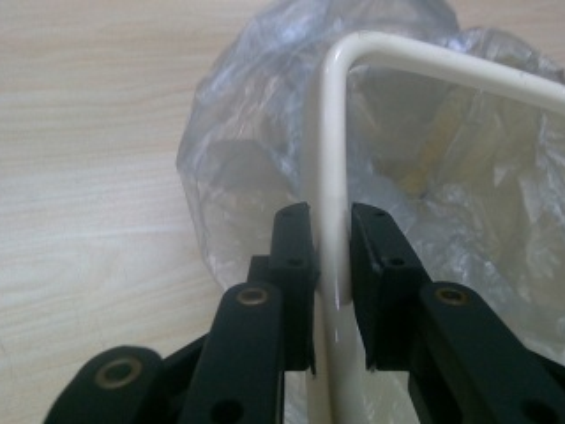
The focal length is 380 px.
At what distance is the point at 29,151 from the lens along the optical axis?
26.2cm

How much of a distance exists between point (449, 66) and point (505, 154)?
0.09 metres

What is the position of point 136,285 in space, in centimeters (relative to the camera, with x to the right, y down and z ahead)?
(-9.7, 4.9, 25.8)

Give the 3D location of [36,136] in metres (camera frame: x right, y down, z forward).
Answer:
(-0.168, -0.051, 0.265)

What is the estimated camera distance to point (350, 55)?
12.1 centimetres

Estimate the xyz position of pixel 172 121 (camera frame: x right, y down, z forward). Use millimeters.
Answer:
(-83, -68, 290)

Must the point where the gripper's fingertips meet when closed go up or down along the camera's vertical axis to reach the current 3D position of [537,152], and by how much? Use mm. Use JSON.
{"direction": "up", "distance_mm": 40}

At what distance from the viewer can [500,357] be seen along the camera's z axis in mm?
55

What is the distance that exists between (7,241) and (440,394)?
0.891 feet

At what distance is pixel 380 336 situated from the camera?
0.08 meters

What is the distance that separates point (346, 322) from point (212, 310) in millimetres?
191

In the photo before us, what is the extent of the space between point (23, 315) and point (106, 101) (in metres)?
0.15

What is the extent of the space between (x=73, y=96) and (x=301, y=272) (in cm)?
26.8

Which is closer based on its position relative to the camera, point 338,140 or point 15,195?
point 338,140

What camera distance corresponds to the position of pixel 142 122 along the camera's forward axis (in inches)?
11.19

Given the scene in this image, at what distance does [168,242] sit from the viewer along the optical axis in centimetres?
26.9

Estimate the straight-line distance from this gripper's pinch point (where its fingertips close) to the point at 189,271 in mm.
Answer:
176

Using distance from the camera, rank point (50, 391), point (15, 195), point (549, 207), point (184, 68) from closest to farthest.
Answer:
1. point (549, 207)
2. point (50, 391)
3. point (15, 195)
4. point (184, 68)

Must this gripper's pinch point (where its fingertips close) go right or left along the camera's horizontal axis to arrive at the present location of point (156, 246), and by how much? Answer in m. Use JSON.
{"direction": "left", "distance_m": 0.100}

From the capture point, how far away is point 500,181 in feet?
0.73

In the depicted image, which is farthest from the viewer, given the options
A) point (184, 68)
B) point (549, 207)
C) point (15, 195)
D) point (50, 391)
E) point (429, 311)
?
point (184, 68)

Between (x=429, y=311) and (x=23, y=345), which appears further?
(x=23, y=345)

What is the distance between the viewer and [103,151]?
0.896 feet

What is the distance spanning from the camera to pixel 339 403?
84 millimetres

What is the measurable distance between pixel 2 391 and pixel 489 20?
51.9 centimetres

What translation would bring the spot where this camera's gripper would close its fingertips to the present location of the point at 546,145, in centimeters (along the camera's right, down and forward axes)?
(13.2, -4.4, 9.1)

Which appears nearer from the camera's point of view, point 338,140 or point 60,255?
point 338,140
